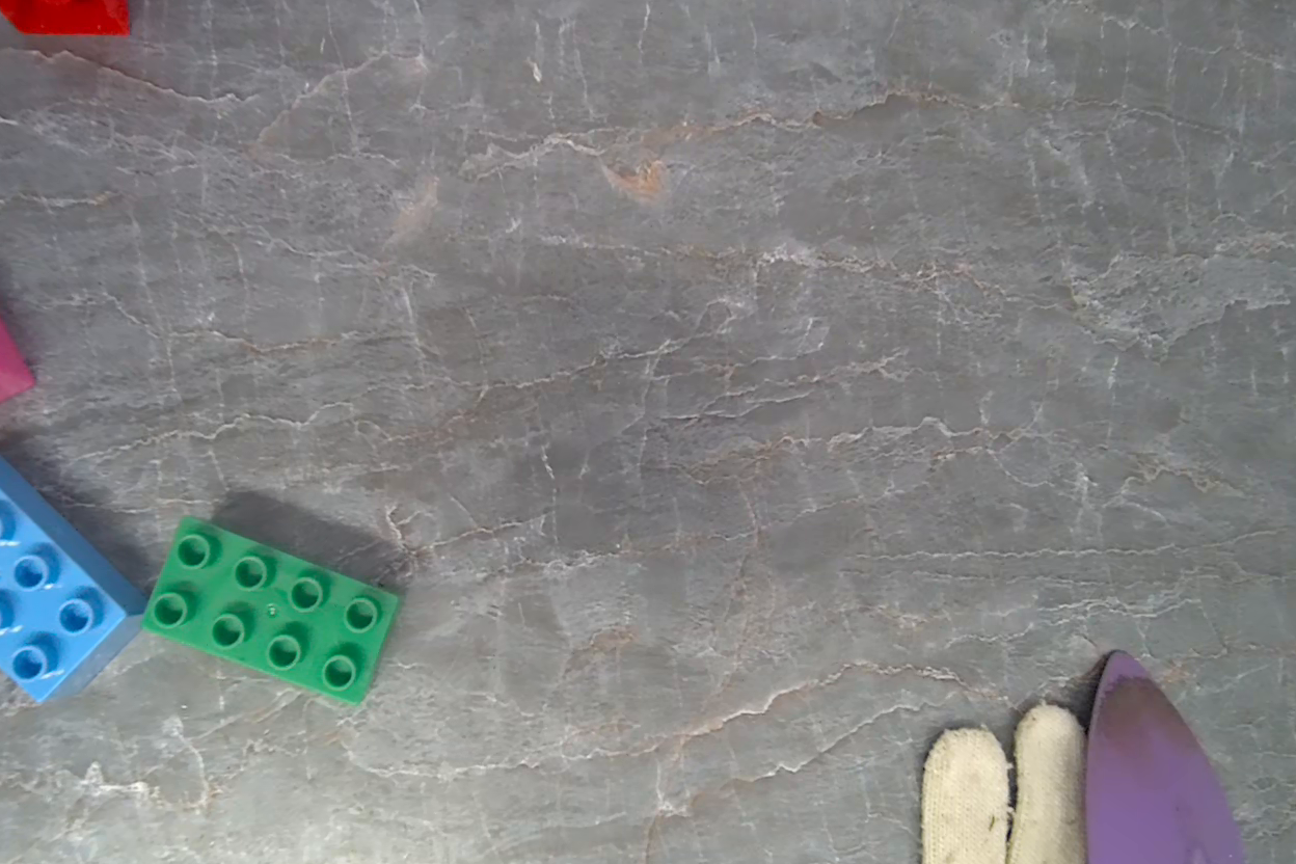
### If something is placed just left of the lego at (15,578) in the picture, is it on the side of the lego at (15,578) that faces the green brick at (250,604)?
No.

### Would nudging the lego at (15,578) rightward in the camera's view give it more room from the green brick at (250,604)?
No.

